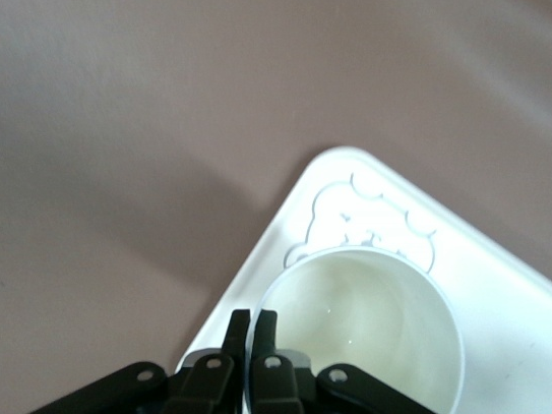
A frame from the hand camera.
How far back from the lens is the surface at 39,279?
Around 26.4 centimeters
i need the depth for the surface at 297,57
Around 27.4 centimeters
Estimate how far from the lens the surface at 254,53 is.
Around 27.1 centimeters
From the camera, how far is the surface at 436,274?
Around 28.9 centimeters
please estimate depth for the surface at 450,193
Around 29.0 centimeters
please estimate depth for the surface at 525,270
Around 28.9 centimeters
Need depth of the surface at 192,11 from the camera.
Around 26.6 centimeters
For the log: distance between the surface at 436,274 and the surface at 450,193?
Around 6.0 centimeters
